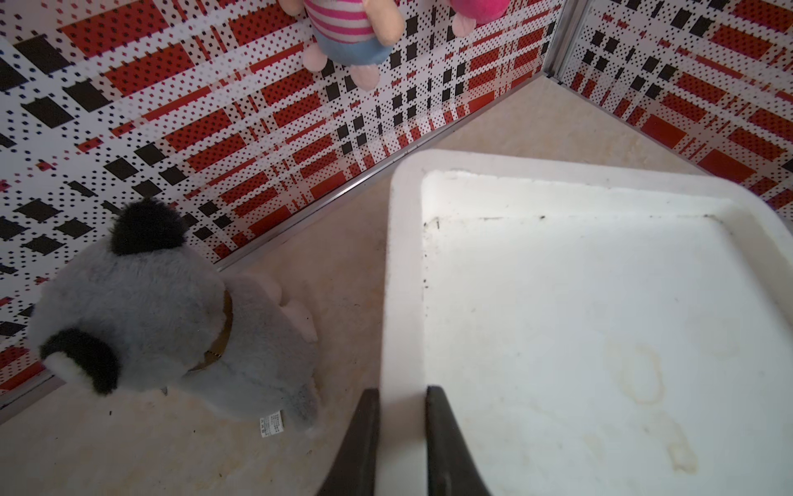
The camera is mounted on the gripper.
The sideways correction needed to align the end effector with the grey plush toy is 0.178 metres left.
The camera is separated from the grey plush toy by 0.191 metres.
